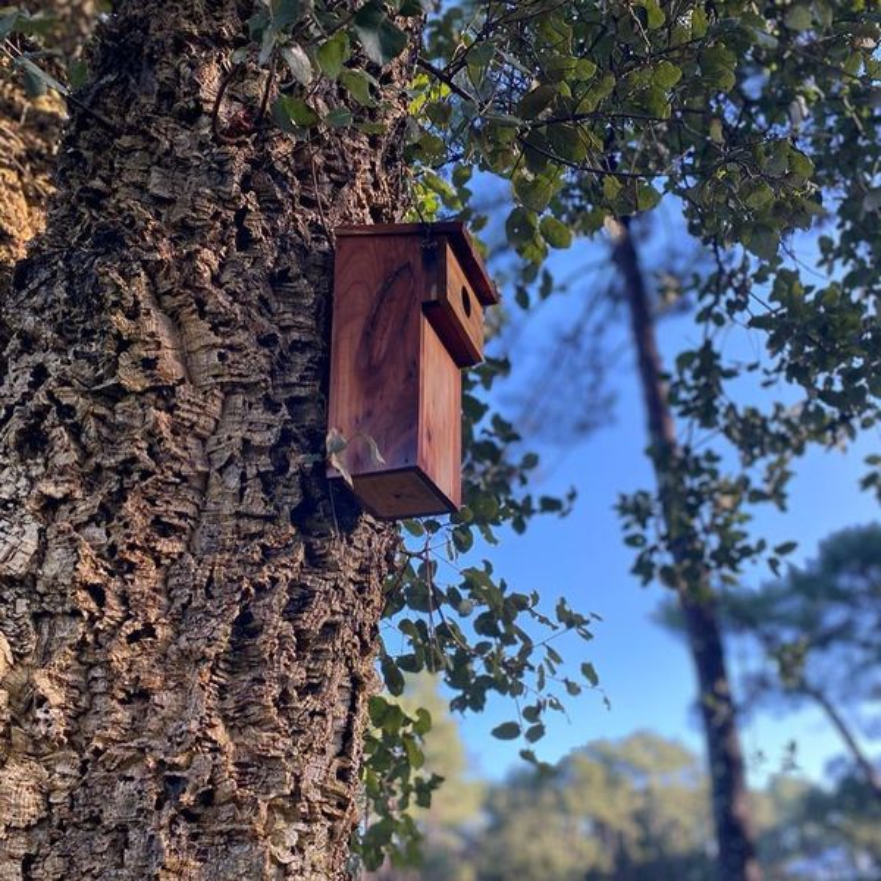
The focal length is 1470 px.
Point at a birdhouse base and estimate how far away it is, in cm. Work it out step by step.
Location: (401, 495)
Edges: (354, 486), (457, 504)
Apparent size = √((457 - 354)² + (504 - 486)²) = 105 px
Real size ≈ 10.0 cm
Distance = focal length · real size / apparent size = 1470 · 10.0 / 105 = 140.0 cm
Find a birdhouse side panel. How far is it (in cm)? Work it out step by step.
Location: (376, 351)
Edges: (373, 472), (376, 240)
Apparent size = √((376 - 373)² + (472 - 240)²) = 232 px
Real size ≈ 22.7 cm
Distance = focal length · real size / apparent size = 1470 · 22.7 / 232 = 143.8 cm
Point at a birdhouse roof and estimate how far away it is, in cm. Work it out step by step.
Location: (455, 244)
Edges: (338, 226), (498, 292)
Apparent size = √((498 - 338)² + (292 - 226)²) = 173 px
Real size ≈ 18.0 cm
Distance = focal length · real size / apparent size = 1470 · 18.0 / 173 = 152.9 cm
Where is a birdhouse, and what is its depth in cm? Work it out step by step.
Location: (403, 361)
Edges: (394, 517), (411, 223)
Apparent size = √((411 - 394)² + (517 - 223)²) = 294 px
Real size ≈ 29.0 cm
Distance = focal length · real size / apparent size = 1470 · 29.0 / 294 = 145.0 cm
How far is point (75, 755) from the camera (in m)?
1.240
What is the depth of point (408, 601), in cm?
180.2
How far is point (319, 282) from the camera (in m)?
1.452
